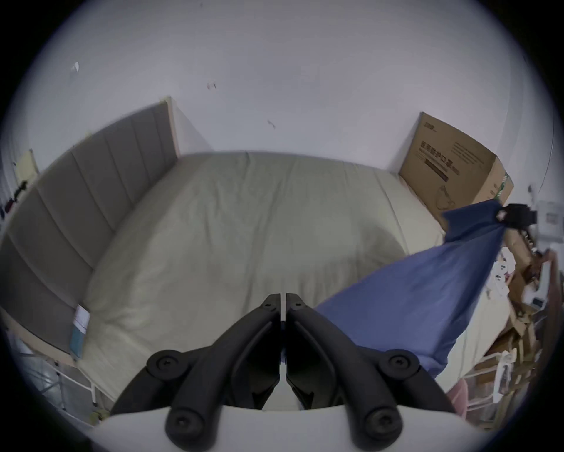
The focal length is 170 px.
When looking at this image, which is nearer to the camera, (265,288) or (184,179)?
(265,288)

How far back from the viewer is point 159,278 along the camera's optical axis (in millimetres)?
342

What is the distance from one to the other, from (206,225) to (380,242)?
22.34 inches

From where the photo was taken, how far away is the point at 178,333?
0.26 meters

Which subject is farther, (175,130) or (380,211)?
(175,130)

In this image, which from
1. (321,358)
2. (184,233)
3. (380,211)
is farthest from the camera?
(380,211)

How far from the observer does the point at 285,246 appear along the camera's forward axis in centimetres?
45.8

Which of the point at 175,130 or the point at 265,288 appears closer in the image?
the point at 265,288

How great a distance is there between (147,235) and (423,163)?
4.549ft

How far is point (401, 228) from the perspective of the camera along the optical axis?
1.850 ft

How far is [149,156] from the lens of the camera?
0.58m

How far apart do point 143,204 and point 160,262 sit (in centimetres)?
34.2

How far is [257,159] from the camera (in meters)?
0.84

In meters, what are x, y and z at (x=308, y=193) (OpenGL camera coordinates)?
(0.103, 0.130, -0.647)

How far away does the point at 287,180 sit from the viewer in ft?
2.31

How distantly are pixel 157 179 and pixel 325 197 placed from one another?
2.657ft

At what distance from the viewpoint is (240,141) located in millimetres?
874

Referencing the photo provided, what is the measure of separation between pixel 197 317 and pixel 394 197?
0.94 metres

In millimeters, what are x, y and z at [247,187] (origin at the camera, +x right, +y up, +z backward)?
(-138, 153, -639)

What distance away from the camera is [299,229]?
1.664 feet

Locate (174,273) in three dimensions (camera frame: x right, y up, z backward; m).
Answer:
(-0.274, -0.120, -0.360)

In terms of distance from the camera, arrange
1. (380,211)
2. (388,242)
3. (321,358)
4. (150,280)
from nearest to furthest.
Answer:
(321,358) → (150,280) → (388,242) → (380,211)

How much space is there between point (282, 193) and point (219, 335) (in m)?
0.51
